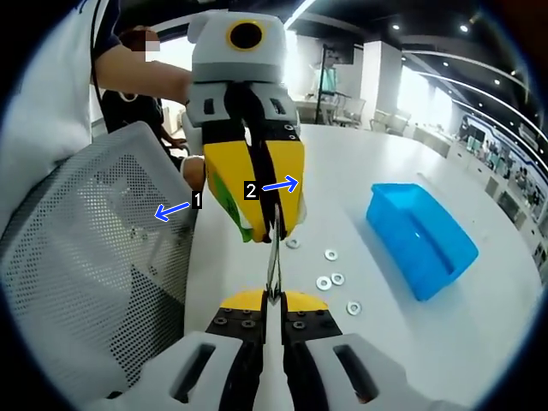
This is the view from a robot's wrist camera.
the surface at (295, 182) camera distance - 7.9 centimetres.
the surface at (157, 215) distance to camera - 19.7 centimetres.
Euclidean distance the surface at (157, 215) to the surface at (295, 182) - 20.0 centimetres.
